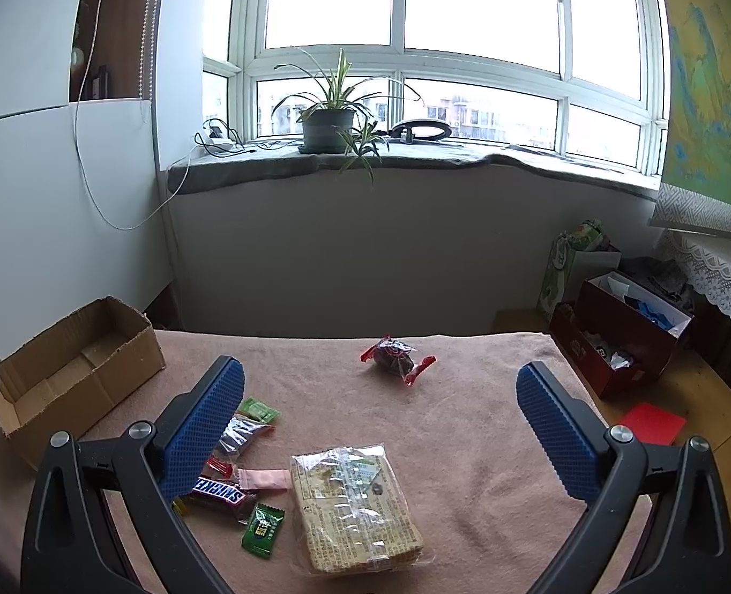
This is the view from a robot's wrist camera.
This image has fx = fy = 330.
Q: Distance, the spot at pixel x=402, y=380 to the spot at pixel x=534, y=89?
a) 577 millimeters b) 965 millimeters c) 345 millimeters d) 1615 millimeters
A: d)
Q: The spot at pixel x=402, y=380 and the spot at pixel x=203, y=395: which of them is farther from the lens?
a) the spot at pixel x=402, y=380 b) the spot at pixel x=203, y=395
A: a)
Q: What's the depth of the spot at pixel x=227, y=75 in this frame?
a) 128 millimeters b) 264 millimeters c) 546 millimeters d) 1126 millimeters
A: d)
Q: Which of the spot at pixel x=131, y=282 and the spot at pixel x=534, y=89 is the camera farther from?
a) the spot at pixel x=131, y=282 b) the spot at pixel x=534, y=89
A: b)
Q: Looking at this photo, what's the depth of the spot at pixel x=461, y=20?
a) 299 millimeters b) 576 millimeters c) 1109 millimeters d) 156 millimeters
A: c)
